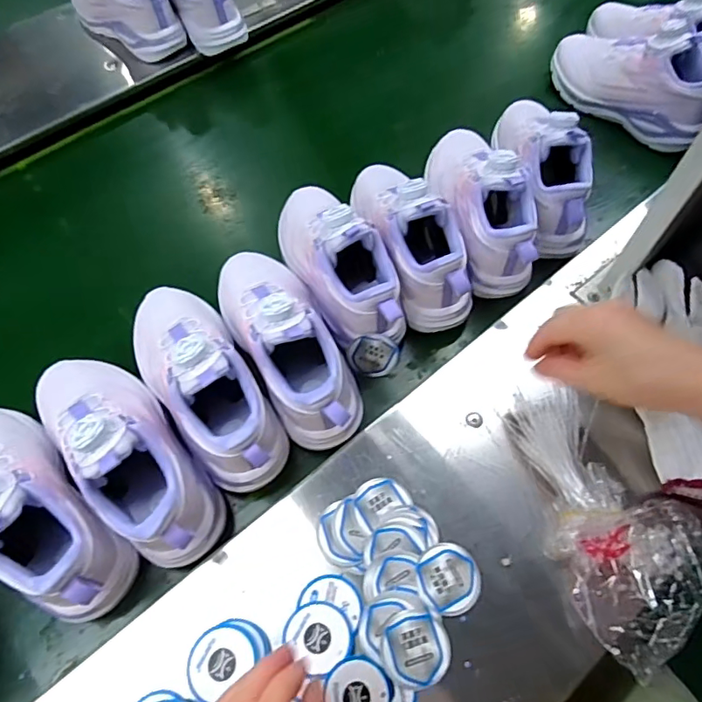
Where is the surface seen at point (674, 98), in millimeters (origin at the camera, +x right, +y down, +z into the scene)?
(376, -294, 593)

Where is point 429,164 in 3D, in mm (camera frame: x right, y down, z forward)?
(92, -219, 599)

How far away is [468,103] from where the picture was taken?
2.305 feet

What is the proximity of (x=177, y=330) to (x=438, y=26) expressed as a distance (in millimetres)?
684

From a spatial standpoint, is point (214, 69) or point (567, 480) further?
point (214, 69)

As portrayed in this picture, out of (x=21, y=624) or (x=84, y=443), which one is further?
(x=21, y=624)

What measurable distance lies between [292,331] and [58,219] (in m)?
0.405

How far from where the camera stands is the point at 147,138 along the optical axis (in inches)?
26.79

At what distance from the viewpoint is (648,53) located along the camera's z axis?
0.600 m

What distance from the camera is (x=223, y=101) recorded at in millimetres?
720

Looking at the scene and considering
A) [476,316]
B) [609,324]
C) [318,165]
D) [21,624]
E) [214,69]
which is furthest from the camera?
[214,69]

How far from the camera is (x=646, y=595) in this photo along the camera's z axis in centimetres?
36.6

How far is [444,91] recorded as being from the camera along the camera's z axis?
726mm

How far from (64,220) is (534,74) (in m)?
0.657

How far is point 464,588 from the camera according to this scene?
38.3 centimetres

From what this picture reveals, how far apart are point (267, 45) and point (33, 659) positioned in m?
0.819

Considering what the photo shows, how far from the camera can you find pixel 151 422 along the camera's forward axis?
0.423 m

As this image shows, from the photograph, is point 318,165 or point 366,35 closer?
point 318,165

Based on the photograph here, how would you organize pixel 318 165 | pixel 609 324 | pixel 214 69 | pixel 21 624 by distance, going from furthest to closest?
pixel 214 69 → pixel 318 165 → pixel 21 624 → pixel 609 324

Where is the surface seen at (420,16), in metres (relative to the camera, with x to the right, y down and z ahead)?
(0.112, -0.543, 0.827)

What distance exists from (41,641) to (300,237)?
0.415 m

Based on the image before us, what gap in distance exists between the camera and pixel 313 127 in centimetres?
69.9

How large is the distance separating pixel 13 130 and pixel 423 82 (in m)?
0.555
